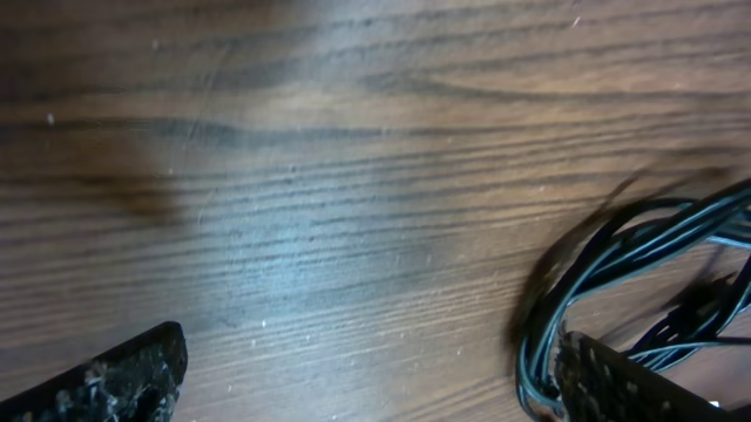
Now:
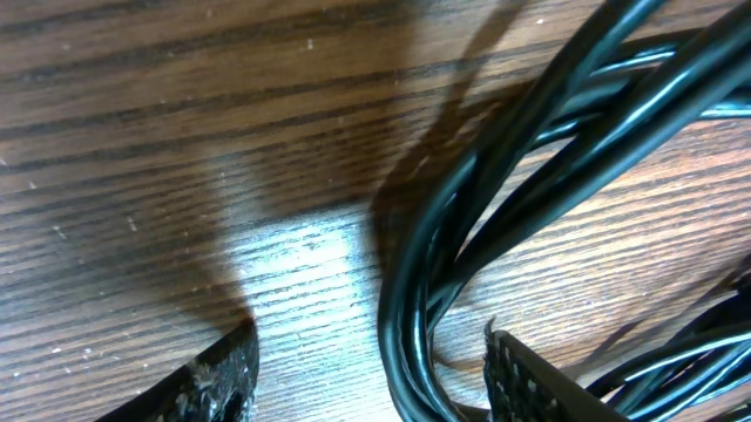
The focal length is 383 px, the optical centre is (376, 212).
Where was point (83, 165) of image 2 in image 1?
[428, 230]
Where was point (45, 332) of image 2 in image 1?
[351, 311]
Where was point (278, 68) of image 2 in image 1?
[525, 196]
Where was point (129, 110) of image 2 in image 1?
[461, 208]
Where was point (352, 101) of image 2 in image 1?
[544, 210]
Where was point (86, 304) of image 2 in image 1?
[380, 297]
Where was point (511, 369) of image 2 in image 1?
on the gripper
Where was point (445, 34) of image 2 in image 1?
[589, 187]
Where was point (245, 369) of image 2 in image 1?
on the gripper
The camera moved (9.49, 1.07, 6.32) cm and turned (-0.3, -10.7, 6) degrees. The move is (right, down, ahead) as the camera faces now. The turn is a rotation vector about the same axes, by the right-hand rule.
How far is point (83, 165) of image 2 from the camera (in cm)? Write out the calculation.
In image 1: (428, 230)
Lens distortion: small
Corrected for the turn = (428, 230) rotated by (0.3, 10.7, -6) degrees = (505, 219)
Shift in x = 505 - 83 = 422 px
Pixels from centre = 505 - 376 = 129 px
Depth = (focal length * move right - pixels from centre * move ahead) / shift = (383 * 9.49 - 129 * 6.32) / 422 = (3634.67 - 815.28) / 422 = 2819.39 / 422 = 6.7 cm
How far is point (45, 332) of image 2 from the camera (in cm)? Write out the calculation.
In image 1: (351, 311)
Lens distortion: small
Corrected for the turn = (351, 311) rotated by (0.3, 10.7, -6) degrees = (433, 308)
Shift in x = 433 - 45 = 388 px
Pixels from centre = 433 - 376 = 57 px
Depth = (focal length * move right - pixels from centre * move ahead) / shift = (383 * 9.49 - 57 * 6.32) / 388 = (3634.67 - 360.24) / 388 = 3274.43 / 388 = 8.4 cm
